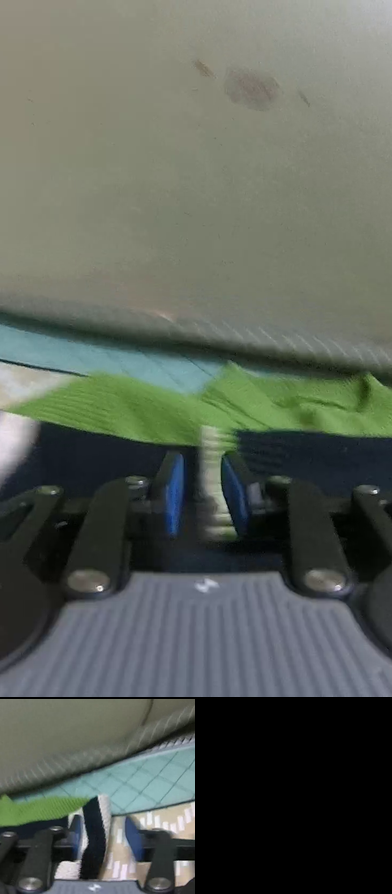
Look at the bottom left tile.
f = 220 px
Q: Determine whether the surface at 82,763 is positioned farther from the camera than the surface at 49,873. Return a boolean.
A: true
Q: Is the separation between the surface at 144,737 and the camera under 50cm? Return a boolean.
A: true
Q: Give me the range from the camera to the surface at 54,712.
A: about 21.0cm
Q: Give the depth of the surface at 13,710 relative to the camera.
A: about 21.1cm
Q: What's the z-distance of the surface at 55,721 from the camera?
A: about 21.7cm
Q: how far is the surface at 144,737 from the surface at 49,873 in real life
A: about 18.9cm
